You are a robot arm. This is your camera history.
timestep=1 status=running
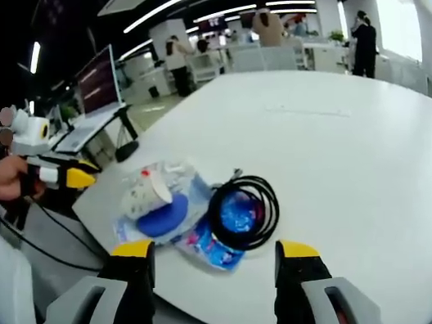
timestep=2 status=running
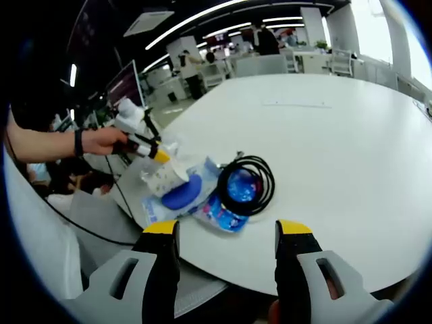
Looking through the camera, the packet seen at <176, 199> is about 11.7 inches away.
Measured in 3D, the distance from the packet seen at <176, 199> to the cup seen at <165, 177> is 2.3 inches.
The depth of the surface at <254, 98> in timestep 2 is 24.4 inches.
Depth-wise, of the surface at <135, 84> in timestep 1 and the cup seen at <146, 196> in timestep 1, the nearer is the cup seen at <146, 196> in timestep 1.
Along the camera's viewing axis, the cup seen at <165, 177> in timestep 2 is 11.0 inches out.
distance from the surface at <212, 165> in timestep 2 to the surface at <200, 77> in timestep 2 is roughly 132.4 inches
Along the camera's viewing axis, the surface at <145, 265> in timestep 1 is 2.8 inches out.
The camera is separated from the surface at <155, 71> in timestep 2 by 146.8 inches.
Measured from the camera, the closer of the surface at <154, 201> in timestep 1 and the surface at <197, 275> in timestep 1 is the surface at <197, 275> in timestep 1.
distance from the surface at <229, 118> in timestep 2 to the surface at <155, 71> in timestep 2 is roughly 187.9 inches
